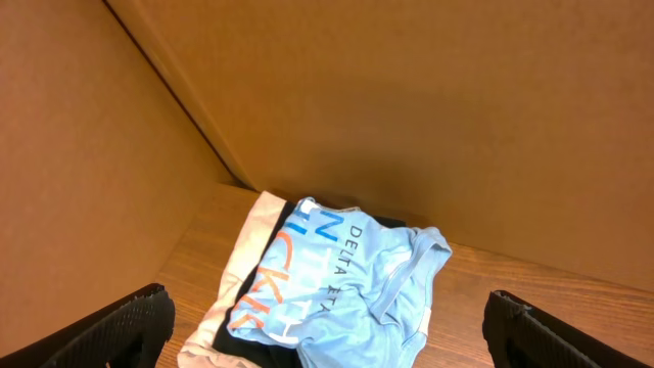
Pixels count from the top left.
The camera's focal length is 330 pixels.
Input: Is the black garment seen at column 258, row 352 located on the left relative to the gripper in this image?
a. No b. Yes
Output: b
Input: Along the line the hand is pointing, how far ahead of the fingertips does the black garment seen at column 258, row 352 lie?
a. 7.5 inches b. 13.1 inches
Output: a
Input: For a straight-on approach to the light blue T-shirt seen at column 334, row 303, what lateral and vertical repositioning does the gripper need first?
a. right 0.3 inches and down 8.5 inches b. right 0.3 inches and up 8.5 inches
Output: a
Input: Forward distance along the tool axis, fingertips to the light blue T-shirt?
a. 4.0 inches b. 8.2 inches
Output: b
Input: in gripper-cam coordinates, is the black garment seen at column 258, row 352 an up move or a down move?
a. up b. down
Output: b
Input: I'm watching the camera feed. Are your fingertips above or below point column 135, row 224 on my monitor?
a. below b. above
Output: a
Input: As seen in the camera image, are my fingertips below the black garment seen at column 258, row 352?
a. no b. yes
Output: a
